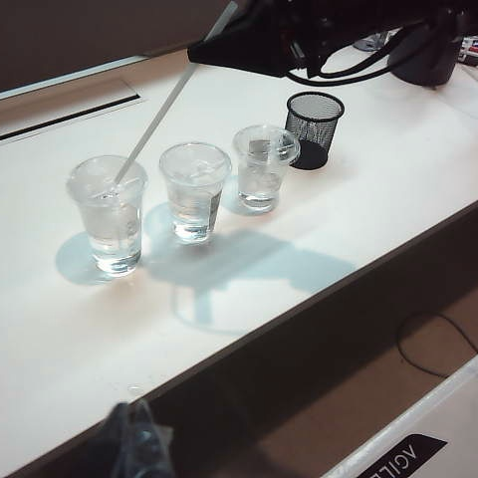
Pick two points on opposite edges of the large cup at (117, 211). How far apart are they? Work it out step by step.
Actual span ≈ 15.3 cm
Edge pixels: (97, 157), (137, 261)
Apparent span = sqrt((137 - 97)^2 + (261 - 157)^2) = 111 px
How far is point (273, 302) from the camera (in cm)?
59.7
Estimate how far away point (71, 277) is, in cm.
62.3
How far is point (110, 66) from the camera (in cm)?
103.3
